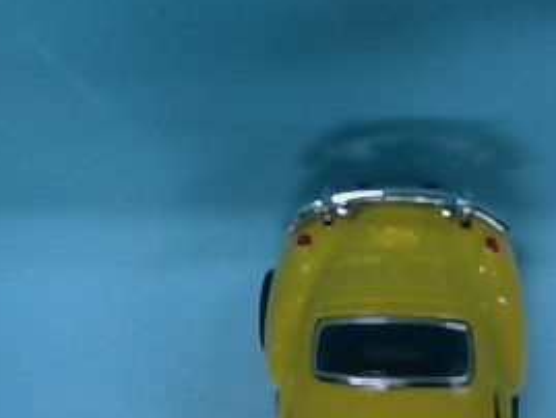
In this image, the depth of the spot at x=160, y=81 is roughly 7 inches.
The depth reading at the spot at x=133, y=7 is 7 inches.
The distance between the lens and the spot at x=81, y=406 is 8 inches.
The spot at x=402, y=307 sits 6 inches from the camera.
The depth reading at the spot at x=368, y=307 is 6 inches.
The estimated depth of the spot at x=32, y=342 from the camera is 8 inches.
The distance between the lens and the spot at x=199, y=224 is 8 inches.
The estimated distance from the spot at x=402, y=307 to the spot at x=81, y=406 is 3 inches.
